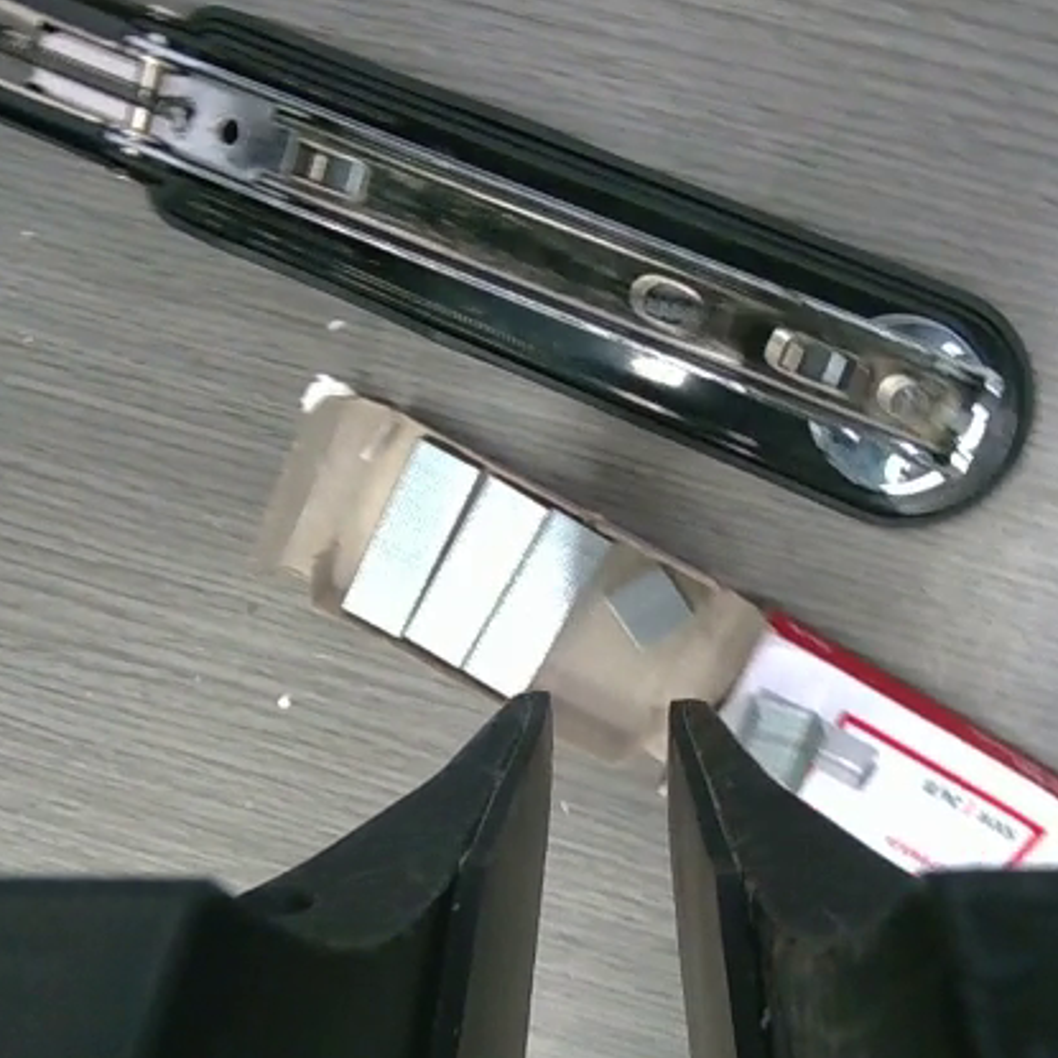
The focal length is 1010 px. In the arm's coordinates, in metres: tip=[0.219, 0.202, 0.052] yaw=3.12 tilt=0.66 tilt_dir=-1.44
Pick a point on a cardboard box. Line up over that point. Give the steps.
Cardboard box: at (648, 636)
Spot straight below the gripper: (635, 648)
Error right in the picture: about 0.002 m
Error up in the picture: about 0.003 m
Picture right, in the arm's axes = (cos(yaw), sin(yaw)) = (cos(3.12), sin(3.12)) = (-1.000, 0.022)
Picture up, in the arm's axes = (-sin(yaw), cos(yaw)) = (-0.022, -1.000)
Move = error right * picture right + error up * picture up = 0.002 * (-1.000, 0.022) + 0.003 * (-0.022, -1.000) = (-0.002, -0.003) m
Target = tip + move = (0.219, 0.202) + (-0.002, -0.003) = (0.217, 0.199) m
Distance to move = sqrt((-0.002)^2 + (-0.003)^2) = 0.004 m
Lined up before the move (within 0.02 m)? 0.004 < 0.02, so yes
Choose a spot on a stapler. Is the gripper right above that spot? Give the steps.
Stapler: at (778, 350)
Spot straight below the gripper: (635, 648)
Error right in the picture: about 0.024 m
Error up in the picture: about 0.054 m
Picture right, in the arm's axes = (cos(yaw), sin(yaw)) = (cos(3.12), sin(3.12)) = (-1.000, 0.022)
Picture up, in the arm's axes = (-sin(yaw), cos(yaw)) = (-0.022, -1.000)
Move = error right * picture right + error up * picture up = 0.024 * (-1.000, 0.022) + 0.054 * (-0.022, -1.000) = (-0.025, -0.053) m
Target = tip + move = (0.219, 0.202) + (-0.025, -0.053) = (0.194, 0.149) m
Distance to move = sqrt((-0.025)^2 + (-0.053)^2) = 0.059 m
Lined up (within 0.02 m)? 0.059 >= 0.02, so no
